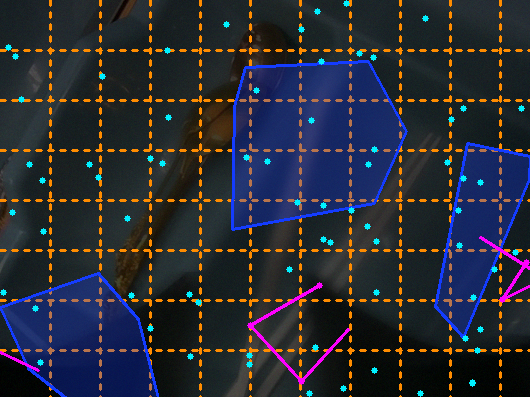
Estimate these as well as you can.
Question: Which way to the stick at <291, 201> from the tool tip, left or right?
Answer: right

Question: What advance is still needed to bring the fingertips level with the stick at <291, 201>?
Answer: approx. 72 mm

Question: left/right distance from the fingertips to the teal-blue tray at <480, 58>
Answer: right: 99 mm

